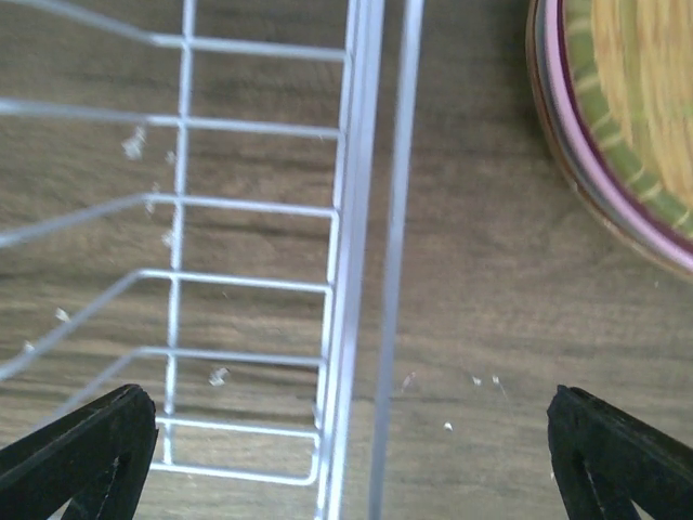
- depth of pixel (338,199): 18.6 centimeters
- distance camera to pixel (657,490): 6.2 centimeters
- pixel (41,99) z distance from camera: 18.7 centimeters
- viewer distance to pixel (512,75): 18.0 centimeters
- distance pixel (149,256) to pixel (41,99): 8.5 centimeters
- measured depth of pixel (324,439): 19.5 centimeters
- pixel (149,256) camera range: 19.1 centimeters
